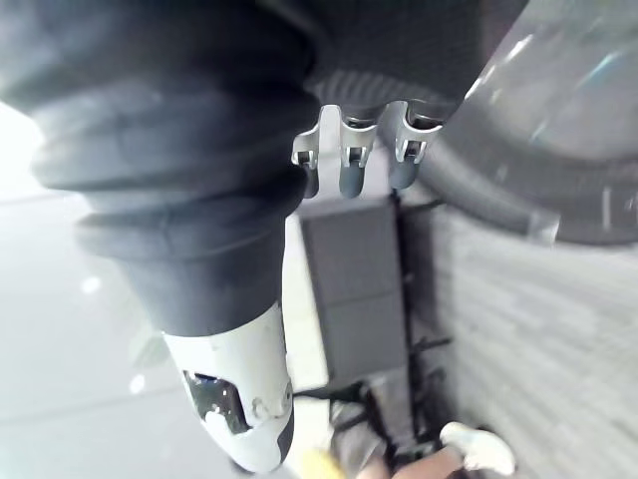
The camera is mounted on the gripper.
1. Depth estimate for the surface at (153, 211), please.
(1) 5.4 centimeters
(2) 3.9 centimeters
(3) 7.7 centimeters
(1) 5.4 centimeters
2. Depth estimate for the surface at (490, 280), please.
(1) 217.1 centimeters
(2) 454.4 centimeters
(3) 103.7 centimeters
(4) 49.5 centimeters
(3) 103.7 centimeters
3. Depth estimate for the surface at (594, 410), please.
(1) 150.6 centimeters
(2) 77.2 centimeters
(2) 77.2 centimeters
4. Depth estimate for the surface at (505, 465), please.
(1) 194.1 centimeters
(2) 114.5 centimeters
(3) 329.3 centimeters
(2) 114.5 centimeters
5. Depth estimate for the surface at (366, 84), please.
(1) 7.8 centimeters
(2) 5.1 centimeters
(1) 7.8 centimeters
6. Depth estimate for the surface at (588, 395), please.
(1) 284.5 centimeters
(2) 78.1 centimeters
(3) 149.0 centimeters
(2) 78.1 centimeters
